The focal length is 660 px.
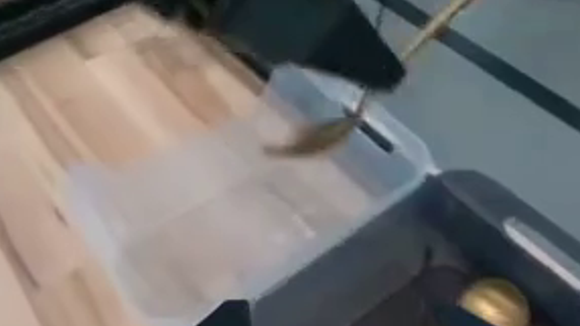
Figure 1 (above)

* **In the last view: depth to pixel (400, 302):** 42.2 cm.
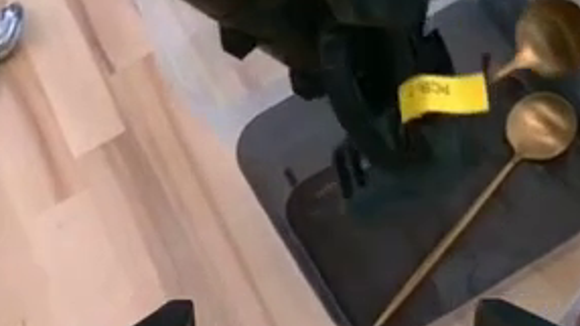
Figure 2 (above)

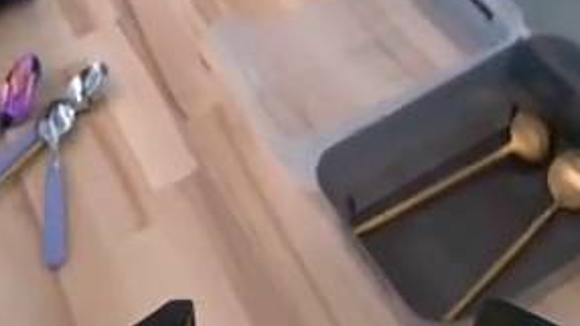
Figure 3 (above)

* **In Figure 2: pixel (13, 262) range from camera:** 43.7 cm.
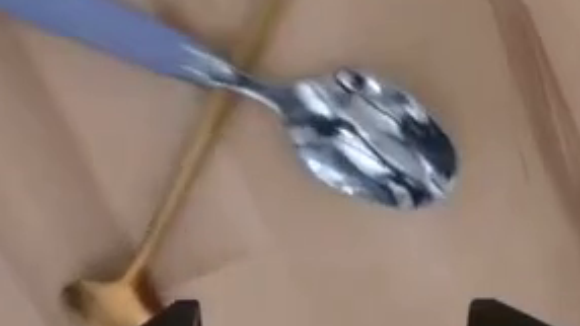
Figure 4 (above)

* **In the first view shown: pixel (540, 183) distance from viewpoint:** 161.8 cm.
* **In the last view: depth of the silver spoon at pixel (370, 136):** 19.3 cm.
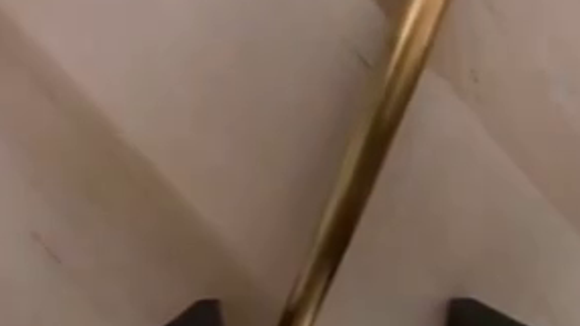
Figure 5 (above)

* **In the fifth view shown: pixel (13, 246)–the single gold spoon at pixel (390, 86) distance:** 6.5 cm.
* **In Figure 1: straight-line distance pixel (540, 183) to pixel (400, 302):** 131.5 cm.
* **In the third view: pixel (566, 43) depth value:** 45.4 cm.
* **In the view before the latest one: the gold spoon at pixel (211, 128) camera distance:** 20.1 cm.
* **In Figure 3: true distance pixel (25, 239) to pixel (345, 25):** 33.4 cm.
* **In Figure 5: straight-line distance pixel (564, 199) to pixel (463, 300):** 2.2 cm.
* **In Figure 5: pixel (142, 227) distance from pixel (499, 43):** 6.0 cm.
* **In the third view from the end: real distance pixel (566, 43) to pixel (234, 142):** 26.1 cm.
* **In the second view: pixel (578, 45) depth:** 34.8 cm.
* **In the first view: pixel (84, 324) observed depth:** 42.3 cm.
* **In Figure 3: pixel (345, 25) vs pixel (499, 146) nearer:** Pixel (499, 146).
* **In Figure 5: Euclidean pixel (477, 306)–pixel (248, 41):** 5.3 cm.
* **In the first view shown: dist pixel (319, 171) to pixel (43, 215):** 21.2 cm.
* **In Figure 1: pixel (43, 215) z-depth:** 48.9 cm.
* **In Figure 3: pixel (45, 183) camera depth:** 54.2 cm.
